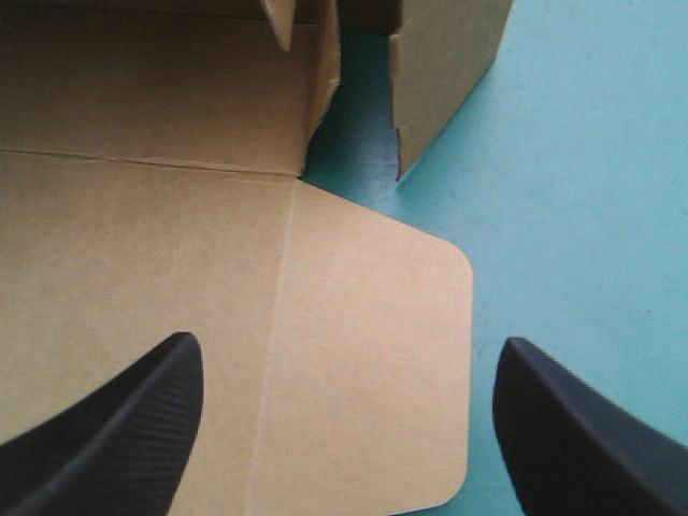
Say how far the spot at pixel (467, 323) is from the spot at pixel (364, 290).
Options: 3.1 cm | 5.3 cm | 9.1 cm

5.3 cm

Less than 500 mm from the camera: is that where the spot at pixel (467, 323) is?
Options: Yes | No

Yes

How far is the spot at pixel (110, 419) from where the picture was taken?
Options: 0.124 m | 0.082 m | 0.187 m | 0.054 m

0.082 m

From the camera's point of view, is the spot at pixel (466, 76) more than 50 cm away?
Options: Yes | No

No

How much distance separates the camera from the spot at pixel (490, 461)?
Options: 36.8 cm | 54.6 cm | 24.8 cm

24.8 cm

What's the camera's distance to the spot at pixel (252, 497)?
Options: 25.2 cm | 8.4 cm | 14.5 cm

25.2 cm

